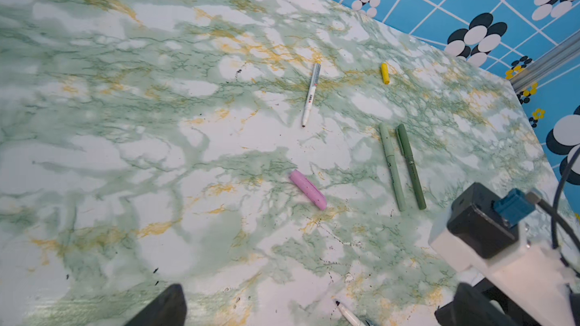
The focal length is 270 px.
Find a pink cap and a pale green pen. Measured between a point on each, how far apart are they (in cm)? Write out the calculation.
Pink cap: at (296, 176), depth: about 33.5 cm
Pale green pen: at (383, 125), depth: about 45.1 cm
Difference across the image: about 14.8 cm
Depth difference = 45.1 - 33.5 = 11.6 cm
Total distance = sqrt(difference across the image^2 + depth difference^2) = sqrt(14.8^2 + 11.6^2) = 18.8 cm
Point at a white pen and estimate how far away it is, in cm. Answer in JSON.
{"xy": [315, 70], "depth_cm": 43.9}
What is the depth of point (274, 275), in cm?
28.3
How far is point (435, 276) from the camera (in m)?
0.373
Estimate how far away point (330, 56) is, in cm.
48.6
